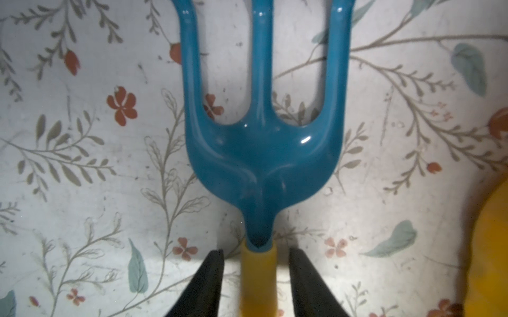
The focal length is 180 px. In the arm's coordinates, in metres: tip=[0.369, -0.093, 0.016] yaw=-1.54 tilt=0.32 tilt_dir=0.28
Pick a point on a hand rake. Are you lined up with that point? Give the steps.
Hand rake: pixel (261, 153)
Spot straight below the gripper: (253, 259)
Gap right in the image: about 0.005 m
Gap up in the image: about 0.054 m
Image right, in the arm's axes = (cos(yaw), sin(yaw)) = (cos(-1.54), sin(-1.54)) = (0.031, -1.000)
Image up, in the arm's axes = (-sin(yaw), cos(yaw)) = (1.000, 0.031)
Move = gap right * image right + gap up * image up = 0.005 * (0.031, -1.000) + 0.054 * (1.000, 0.031) = (0.054, -0.003) m
New position = tip + move = (0.369, -0.093) + (0.054, -0.003) = (0.423, -0.096) m
Length of the move = sqrt(0.054^2 + (-0.003)^2) = 0.054 m
Lined up (within 0.02 m)? 0.054 >= 0.02, so no
